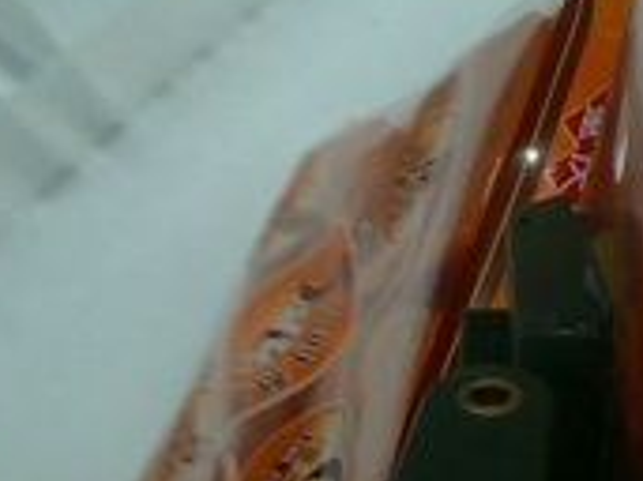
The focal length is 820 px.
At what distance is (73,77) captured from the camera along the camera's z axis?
31.7cm

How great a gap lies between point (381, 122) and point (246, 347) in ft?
0.328

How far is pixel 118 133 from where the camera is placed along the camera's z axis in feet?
1.161

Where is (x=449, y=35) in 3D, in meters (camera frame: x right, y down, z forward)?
(0.053, -0.085, 0.335)

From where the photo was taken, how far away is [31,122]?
0.317 metres

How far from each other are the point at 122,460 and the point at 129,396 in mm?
21

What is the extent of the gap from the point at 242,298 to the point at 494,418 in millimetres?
234

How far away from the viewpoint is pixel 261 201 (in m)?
0.320

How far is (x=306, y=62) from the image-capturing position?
34.8 centimetres

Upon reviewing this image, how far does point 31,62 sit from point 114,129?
0.206 feet

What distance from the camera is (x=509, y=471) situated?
6.1 centimetres

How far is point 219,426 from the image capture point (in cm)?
26.8

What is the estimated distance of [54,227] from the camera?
1.115 ft

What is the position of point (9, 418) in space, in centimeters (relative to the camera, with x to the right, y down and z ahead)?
(-10.1, 6.0, 30.5)

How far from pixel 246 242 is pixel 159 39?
8.9 centimetres

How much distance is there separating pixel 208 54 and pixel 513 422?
31.6 centimetres

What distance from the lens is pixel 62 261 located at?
33.1cm

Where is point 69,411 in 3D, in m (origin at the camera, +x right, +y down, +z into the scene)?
(-0.081, 0.057, 0.301)
